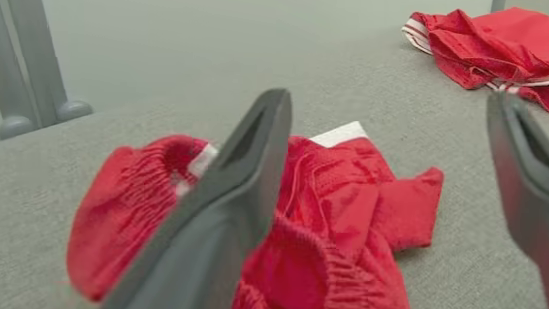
Distance of the garment near (328, 278) from the lens in millimeters? No need to be exact.
Answer:
172 millimeters
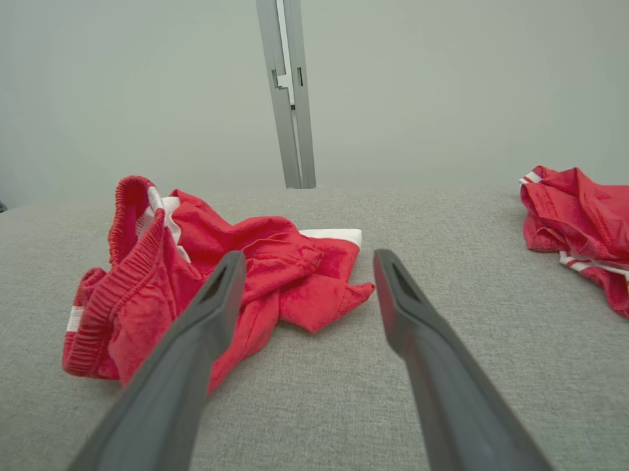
Distance of the garment near (186, 268) from the lens in millimeters? No need to be exact.
Answer:
209 millimeters
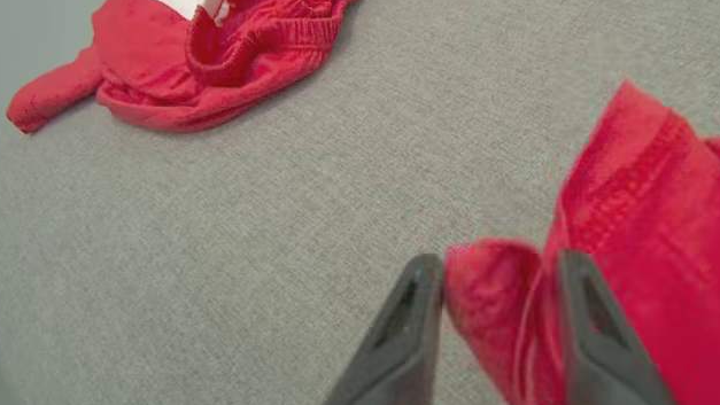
Distance of the spot at pixel (357, 37) from the lens in millimeters? No need to be exact.
Answer:
370 millimeters
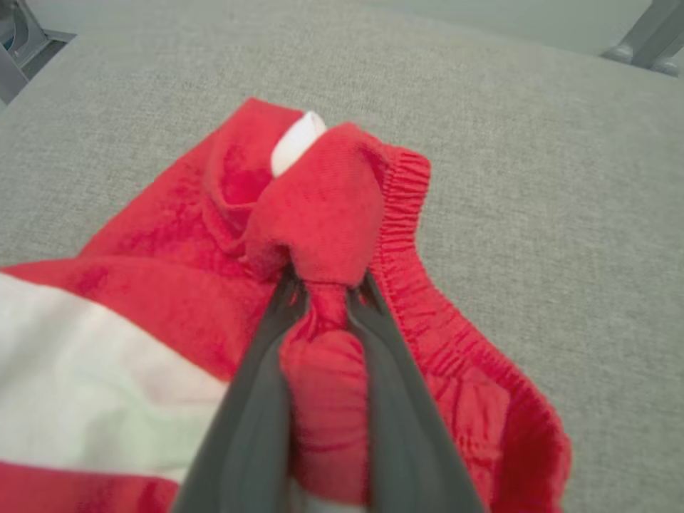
Distance of the spot at pixel (11, 73) from the lens in millimeters? No need to be exact.
Answer:
437 millimeters
